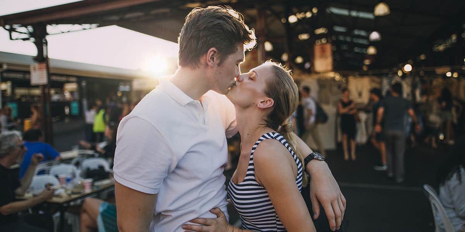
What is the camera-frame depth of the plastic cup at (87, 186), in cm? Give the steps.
Edge pixels: (87, 178), (87, 192)
Actual size across the view: about 18.9 cm
Size in pixels = 192 - 178 = 14 px
Focal length: about 280 px
Depth = focal length * actual size / size in pixels = 280 * 18.9 / 14 = 378.0 cm
